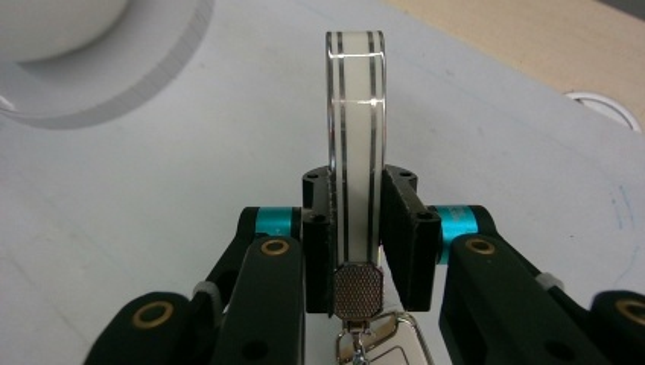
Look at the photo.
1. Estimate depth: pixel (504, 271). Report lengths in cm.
6.1 centimetres
